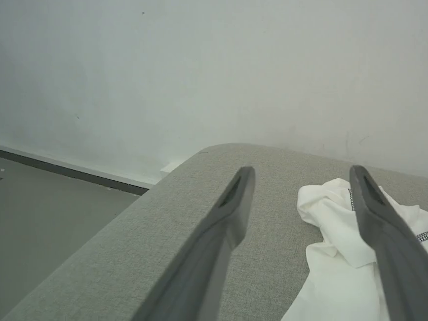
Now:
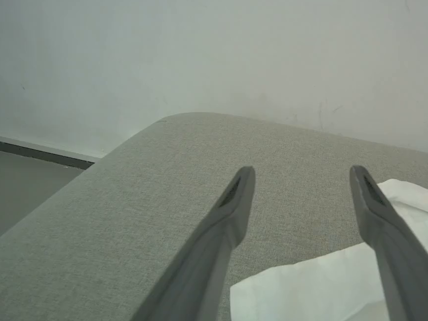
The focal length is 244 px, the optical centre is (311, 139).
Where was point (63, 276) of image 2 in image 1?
[129, 300]
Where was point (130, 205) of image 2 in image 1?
[182, 234]
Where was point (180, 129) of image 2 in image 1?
[221, 161]
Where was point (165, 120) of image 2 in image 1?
[205, 151]
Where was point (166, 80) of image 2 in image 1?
[205, 112]
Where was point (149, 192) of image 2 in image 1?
[198, 222]
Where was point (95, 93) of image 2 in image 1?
[141, 123]
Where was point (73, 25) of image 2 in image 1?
[126, 65]
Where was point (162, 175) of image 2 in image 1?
[208, 205]
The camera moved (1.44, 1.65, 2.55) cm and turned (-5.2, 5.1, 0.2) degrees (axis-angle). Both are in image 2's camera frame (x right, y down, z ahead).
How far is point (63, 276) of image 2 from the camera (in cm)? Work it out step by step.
Match in image 1: (129, 300)
Lens distortion: too large to triangulate
Depth by eye ≈ 17.4 cm
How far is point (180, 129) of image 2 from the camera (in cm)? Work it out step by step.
Match in image 1: (221, 161)
Lens distortion: small
Without the rotation = (221, 161) rotated by (5.2, -5.1, -0.2) degrees = (196, 140)
Shift in x = 196 - 180 = 16 px
Pixels from centre = 196 - 311 = -115 px
Depth = (focal length · move right - pixels from centre · move ahead) / shift = (244 · 1.44 - (-115) · 2.55) / 16 = (351.36 - (-293.25)) / 16 = 644.61 / 16 = 40.3 cm
